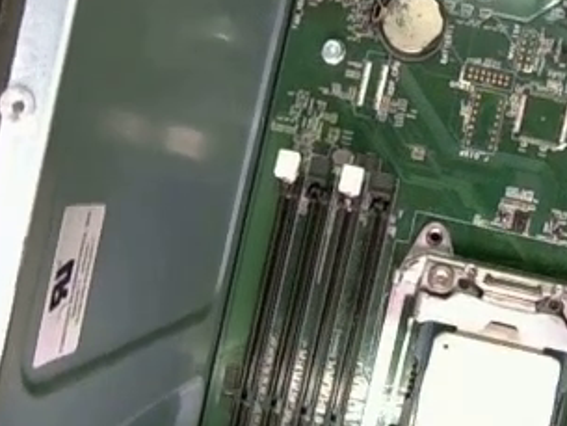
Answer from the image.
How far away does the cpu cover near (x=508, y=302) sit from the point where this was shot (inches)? 9.0 in.
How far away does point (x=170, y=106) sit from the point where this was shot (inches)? 6.8 in.
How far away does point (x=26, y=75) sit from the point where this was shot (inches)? 4.1 in.
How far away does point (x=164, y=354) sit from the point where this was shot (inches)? 8.2 in.
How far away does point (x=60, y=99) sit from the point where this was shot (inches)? 4.2 in.
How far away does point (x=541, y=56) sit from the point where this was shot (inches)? 9.1 in.
